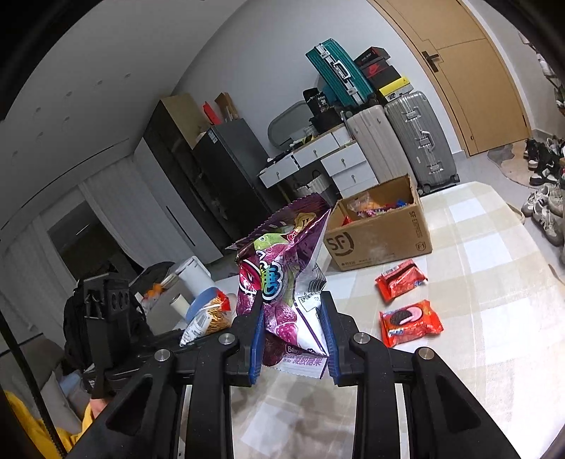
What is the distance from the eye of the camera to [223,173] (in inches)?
92.01

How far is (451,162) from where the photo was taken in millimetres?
1283

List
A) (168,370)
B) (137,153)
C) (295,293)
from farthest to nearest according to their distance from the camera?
(137,153), (295,293), (168,370)

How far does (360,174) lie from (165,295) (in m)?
1.821

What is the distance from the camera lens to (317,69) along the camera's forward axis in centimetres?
136.8

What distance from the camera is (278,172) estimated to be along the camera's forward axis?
206.6cm

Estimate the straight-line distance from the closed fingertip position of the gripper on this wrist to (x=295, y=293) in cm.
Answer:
1.3

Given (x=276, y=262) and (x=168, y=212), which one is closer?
(x=276, y=262)

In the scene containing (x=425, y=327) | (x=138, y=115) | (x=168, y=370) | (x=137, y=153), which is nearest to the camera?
(x=168, y=370)

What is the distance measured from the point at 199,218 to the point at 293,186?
1764mm

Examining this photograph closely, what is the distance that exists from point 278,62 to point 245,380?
8.793ft

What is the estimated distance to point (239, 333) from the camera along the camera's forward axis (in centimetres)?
8.6

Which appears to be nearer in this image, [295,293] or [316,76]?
[295,293]

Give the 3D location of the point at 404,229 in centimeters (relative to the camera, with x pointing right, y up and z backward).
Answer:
(20.1, 2.8, -35.5)

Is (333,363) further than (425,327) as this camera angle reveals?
No

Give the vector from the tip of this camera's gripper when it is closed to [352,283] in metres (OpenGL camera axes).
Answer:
(0.120, -0.043, -0.298)

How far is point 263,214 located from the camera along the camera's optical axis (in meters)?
2.450

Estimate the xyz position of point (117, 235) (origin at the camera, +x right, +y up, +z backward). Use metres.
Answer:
(-2.942, 0.153, -2.774)

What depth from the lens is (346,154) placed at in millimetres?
1677

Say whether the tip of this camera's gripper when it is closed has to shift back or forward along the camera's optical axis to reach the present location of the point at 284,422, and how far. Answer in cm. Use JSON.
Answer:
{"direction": "forward", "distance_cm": 10.4}

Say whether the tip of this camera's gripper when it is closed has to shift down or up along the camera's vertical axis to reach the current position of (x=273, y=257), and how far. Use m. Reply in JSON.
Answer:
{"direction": "up", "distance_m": 0.029}

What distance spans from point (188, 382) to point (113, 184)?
427.8 centimetres

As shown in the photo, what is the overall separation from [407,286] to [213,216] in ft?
9.834

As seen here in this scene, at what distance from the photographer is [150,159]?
2.847 m

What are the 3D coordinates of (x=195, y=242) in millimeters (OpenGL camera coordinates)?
(-1697, 41, -3526)

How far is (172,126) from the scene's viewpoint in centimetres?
228.2

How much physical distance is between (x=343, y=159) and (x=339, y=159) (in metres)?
0.036
